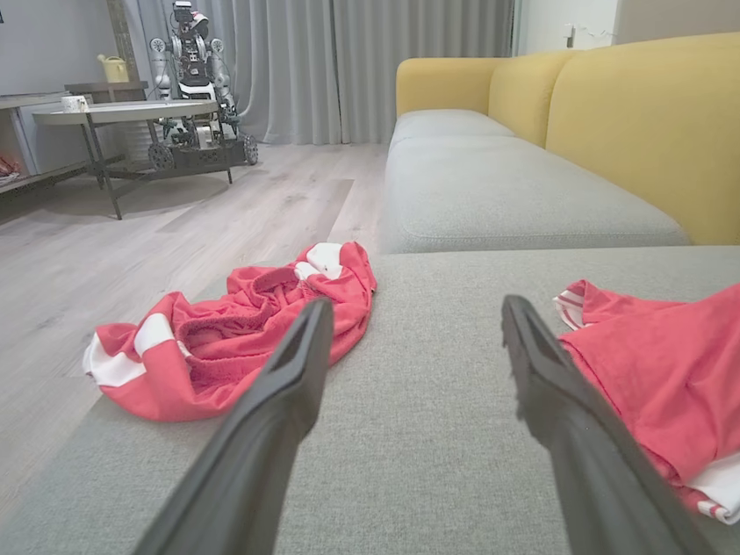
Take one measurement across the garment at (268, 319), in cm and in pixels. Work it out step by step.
Physical size ≈ 25.4 cm
Opposite edges: (106, 394), (371, 273)
Size in pixels = √((371 − 106)² + (394 − 273)²) = 291 px
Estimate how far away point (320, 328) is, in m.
0.095
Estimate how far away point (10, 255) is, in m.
1.561
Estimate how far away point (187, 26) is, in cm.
249.1
